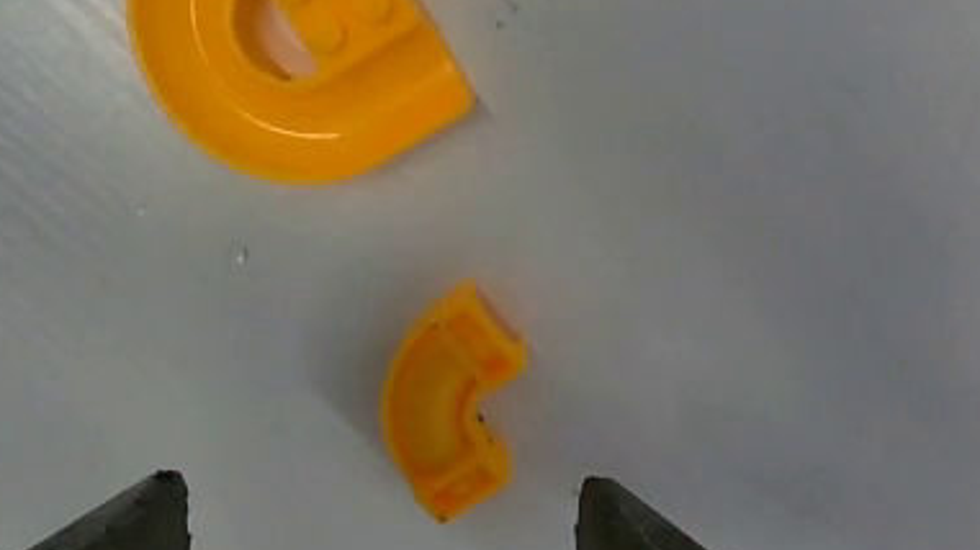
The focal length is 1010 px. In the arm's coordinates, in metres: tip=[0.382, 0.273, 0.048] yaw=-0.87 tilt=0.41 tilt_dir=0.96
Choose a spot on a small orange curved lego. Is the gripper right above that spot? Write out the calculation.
Small orange curved lego: at (459, 353)
Where the gripper would land: (402, 411)
Error right in the image ≈ 0.010 m
Error up in the image ≈ 0.013 m
Image right, in the arm's axes = (cos(yaw), sin(yaw)) = (cos(-0.87), sin(-0.87)) = (0.645, -0.764)
Image up, in the arm's axes = (-sin(yaw), cos(yaw)) = (0.764, 0.645)
Move = error right * image right + error up * image up = 0.010 * (0.645, -0.764) + 0.013 * (0.764, 0.645) = (0.016, 0.001) m
New position = tip + move = (0.382, 0.273) + (0.016, 0.001) = (0.398, 0.274) m
Length of the move = sqrt(0.016^2 + 0.001^2) = 0.016 m
Lined up (within 0.02 m)? 0.016 < 0.02, so yes
